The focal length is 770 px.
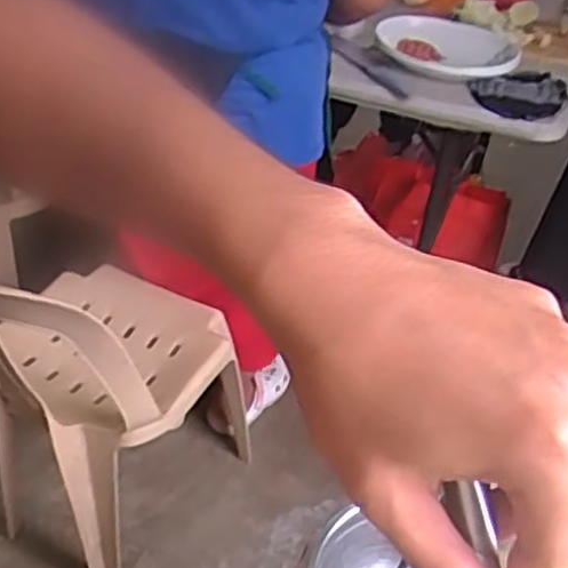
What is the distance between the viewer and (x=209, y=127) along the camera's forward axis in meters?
0.28

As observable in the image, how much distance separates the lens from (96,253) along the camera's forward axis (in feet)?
5.07

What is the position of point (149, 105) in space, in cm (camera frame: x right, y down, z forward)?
(-4.9, -6.4, 28.6)

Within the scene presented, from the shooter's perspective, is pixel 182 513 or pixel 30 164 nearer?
pixel 30 164

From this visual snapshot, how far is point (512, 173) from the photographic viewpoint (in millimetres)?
1398

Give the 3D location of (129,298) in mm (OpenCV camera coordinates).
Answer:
(-289, 29, 1434)

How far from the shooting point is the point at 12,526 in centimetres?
147.9

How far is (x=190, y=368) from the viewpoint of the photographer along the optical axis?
1310 mm

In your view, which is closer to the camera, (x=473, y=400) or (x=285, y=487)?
(x=473, y=400)

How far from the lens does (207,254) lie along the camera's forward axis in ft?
0.88

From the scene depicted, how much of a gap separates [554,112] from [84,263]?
2.974 ft

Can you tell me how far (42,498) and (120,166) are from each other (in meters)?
1.37

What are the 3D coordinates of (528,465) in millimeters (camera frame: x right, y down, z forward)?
(66, 50, 212)

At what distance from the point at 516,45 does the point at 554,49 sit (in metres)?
0.11

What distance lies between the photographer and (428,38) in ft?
5.00

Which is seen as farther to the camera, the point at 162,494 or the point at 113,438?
the point at 162,494

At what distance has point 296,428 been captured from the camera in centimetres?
176.6

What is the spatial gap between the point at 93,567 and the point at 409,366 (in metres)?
1.34

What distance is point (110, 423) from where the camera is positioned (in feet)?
3.87

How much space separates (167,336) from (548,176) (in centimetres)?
70.9

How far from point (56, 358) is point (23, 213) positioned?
0.40 meters

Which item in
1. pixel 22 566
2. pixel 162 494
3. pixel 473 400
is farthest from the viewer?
pixel 162 494

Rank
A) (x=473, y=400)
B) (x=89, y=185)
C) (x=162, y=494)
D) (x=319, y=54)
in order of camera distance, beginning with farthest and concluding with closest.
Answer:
1. (x=162, y=494)
2. (x=319, y=54)
3. (x=89, y=185)
4. (x=473, y=400)
